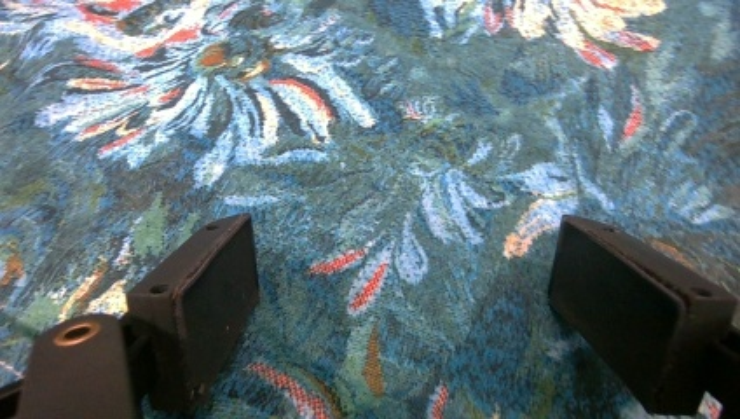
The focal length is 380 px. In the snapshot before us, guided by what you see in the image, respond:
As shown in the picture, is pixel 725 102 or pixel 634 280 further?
pixel 725 102

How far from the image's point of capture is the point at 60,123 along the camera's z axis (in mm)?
122

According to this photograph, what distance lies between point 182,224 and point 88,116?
0.186ft

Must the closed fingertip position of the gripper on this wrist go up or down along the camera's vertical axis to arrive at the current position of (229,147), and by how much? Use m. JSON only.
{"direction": "up", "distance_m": 0.028}

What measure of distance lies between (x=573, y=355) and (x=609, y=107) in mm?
89

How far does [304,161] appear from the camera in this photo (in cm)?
11.7

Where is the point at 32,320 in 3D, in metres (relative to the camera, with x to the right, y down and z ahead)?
(-0.082, 0.027, 0.092)

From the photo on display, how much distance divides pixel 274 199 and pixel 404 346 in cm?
5.4

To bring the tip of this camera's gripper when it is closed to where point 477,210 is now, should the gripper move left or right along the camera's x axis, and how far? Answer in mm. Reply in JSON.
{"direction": "right", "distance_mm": 22}

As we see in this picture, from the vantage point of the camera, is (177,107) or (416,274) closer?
(416,274)

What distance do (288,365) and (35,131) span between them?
11.2 centimetres

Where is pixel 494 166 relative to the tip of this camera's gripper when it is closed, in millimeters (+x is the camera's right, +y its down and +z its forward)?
(30, -22, 4)

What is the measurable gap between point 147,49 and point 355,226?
0.352 ft

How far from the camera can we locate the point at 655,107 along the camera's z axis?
0.130m

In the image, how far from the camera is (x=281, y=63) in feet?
0.453

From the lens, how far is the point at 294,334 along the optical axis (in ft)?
0.300

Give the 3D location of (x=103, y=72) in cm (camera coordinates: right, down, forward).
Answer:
(-9.4, -4.9, 13.4)

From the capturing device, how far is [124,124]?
12.2cm

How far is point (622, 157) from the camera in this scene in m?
0.119

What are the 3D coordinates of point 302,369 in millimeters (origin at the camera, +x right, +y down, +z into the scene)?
(-15, 37, 88)

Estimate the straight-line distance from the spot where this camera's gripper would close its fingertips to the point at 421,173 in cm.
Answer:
2.1

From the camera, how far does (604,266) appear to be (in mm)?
71

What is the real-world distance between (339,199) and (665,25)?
15.1 cm

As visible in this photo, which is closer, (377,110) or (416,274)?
(416,274)

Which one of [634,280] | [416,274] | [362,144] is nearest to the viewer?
[634,280]

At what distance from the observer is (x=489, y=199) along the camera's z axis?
0.111 m

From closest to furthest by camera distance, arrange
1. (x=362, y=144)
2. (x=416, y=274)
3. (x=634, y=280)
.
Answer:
(x=634, y=280) < (x=416, y=274) < (x=362, y=144)
